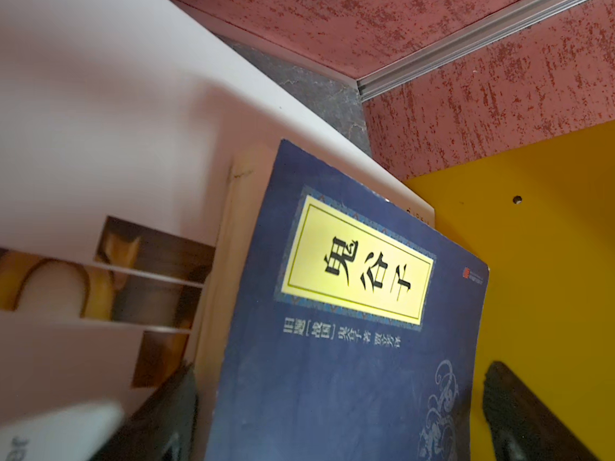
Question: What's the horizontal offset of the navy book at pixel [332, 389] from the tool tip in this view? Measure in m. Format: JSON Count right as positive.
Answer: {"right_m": -0.002}

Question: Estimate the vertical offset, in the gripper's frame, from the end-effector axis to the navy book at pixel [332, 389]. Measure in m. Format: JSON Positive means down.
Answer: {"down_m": 0.031}

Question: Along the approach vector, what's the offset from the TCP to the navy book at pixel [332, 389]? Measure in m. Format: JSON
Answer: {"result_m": 0.021}

